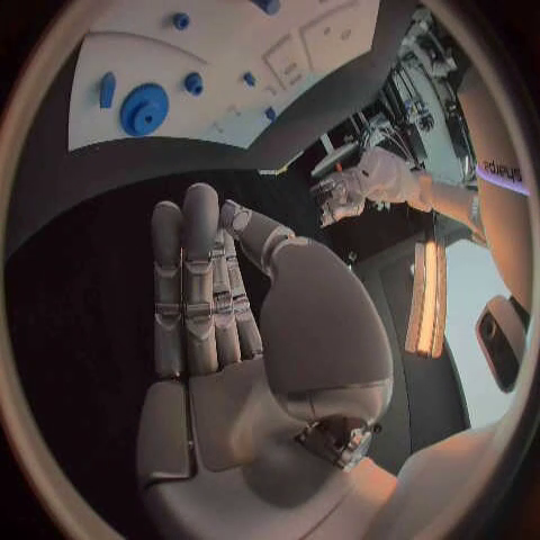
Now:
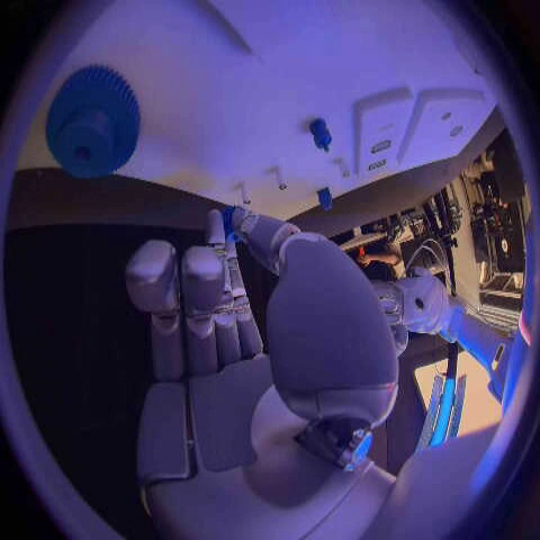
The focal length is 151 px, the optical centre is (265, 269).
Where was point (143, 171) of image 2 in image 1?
[162, 130]
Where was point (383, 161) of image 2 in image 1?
[298, 76]
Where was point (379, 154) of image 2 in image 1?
[292, 73]
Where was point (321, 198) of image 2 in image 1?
[269, 117]
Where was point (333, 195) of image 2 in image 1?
[277, 112]
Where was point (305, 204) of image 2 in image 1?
[261, 123]
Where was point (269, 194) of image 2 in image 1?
[233, 124]
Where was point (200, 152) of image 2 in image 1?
[192, 110]
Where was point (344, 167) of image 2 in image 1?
[273, 89]
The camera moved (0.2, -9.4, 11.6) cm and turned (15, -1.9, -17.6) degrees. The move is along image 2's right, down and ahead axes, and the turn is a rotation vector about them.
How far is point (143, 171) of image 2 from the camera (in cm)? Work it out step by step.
Match in image 1: (162, 130)
Lens distortion: too large to triangulate
Depth by eye ~ 8.9 cm
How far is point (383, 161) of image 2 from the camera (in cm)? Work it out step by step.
Match in image 1: (298, 76)
Lens distortion: too large to triangulate
Depth by eye ~ 13.5 cm
